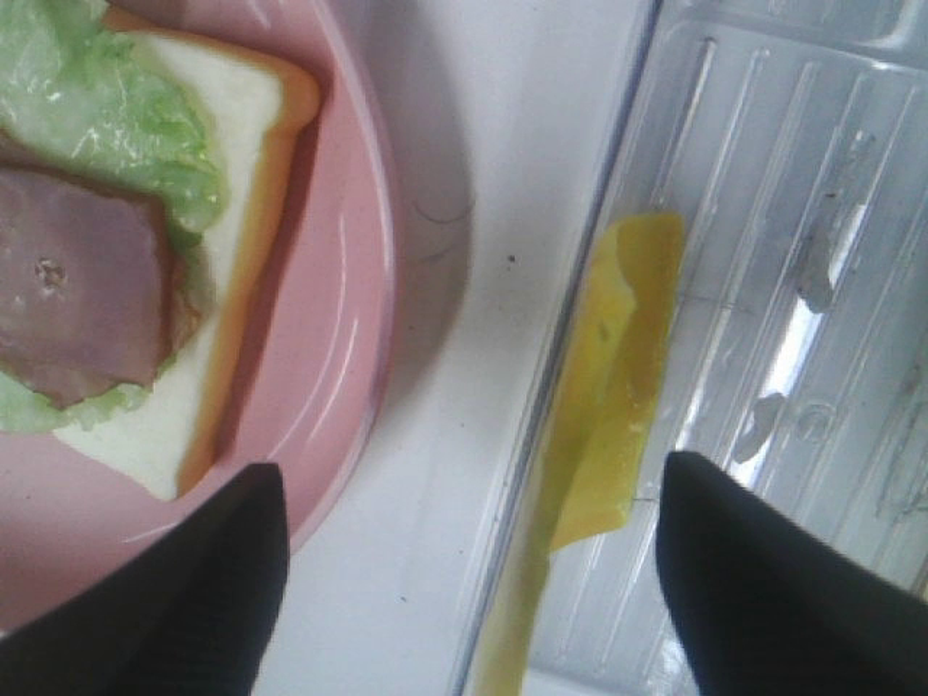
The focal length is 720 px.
Give the two-axis move, ignoring depth, that centers the gripper on the bread slice. (in centimeters)
Answer: 4.3 left, 6.1 up
Gripper needs to face the sandwich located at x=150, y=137. What's the shift across and up/down? (in centimeters)
Answer: 6.6 left, 5.4 up
Tell me how much farther the gripper must advance to line up with the sandwich. (in centimeters) Digits only.
Answer: 6.1
How far forward, along the gripper's axis, is the bread slice from the tips of the jaws? (in centimeters) Digits only.
Answer: 6.0
